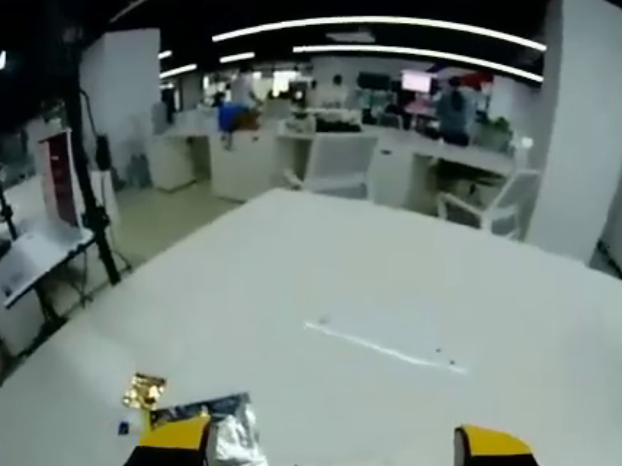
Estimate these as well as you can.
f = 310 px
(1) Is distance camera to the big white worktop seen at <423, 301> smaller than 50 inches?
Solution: yes
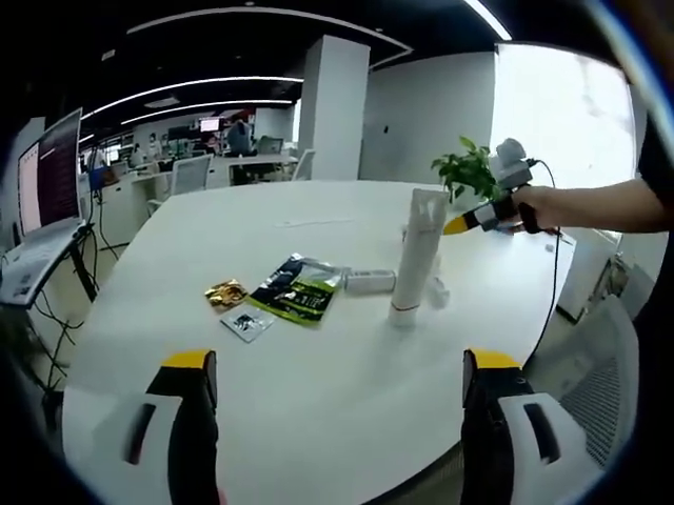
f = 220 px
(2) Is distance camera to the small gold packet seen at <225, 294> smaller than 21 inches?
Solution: yes
